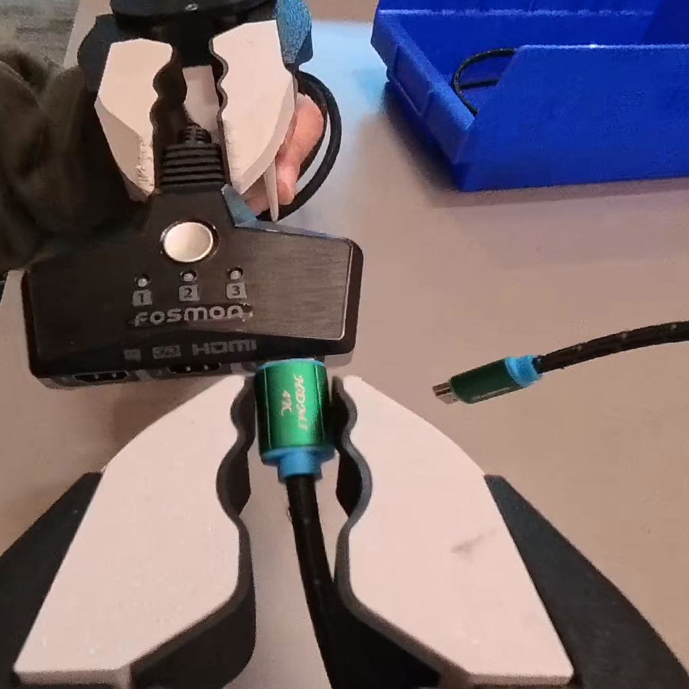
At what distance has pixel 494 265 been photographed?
0.379 meters

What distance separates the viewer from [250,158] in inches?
7.13

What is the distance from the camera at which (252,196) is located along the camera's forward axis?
0.269 meters

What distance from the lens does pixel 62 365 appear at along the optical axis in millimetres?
131

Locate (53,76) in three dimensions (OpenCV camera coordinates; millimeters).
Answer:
(-164, -146, 299)

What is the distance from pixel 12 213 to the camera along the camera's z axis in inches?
12.01

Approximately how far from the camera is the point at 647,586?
0.238 metres

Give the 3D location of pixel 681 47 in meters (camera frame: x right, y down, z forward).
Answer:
(0.206, -0.180, 0.382)

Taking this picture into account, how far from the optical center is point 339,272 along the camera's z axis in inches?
5.75

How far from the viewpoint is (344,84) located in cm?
53.2

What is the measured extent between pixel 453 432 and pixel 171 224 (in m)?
0.185

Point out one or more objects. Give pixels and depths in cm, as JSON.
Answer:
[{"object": "blue plastic bin", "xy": [617, 74], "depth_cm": 38.5}]
